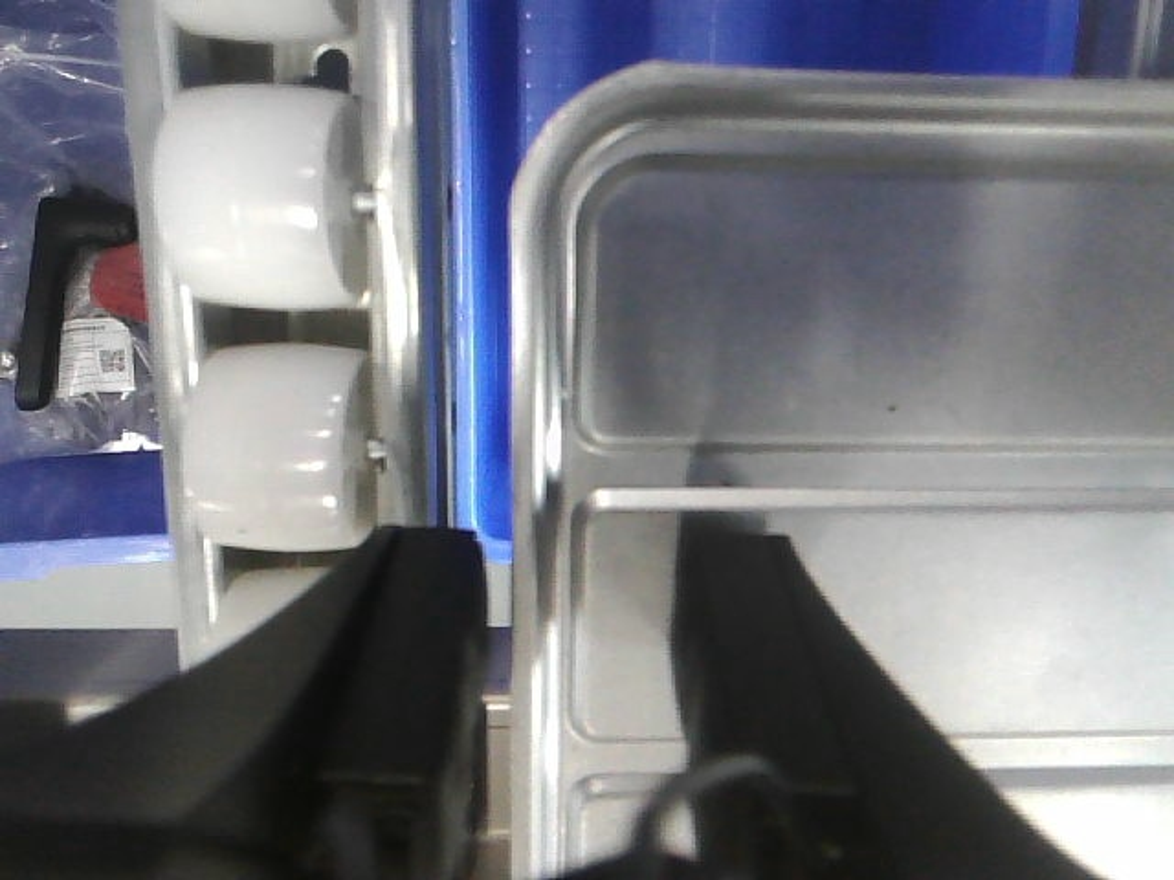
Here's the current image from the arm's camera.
Between the silver tray at column 850, row 312 and the small white label at column 96, row 343, how far is it?
Answer: 58.1 cm.
how wide is the small white label at column 96, row 343, more than 2.8 cm? Return a boolean.
Answer: True
The silver tray at column 850, row 312 and the small white label at column 96, row 343: which is further from the camera?
Answer: The small white label.
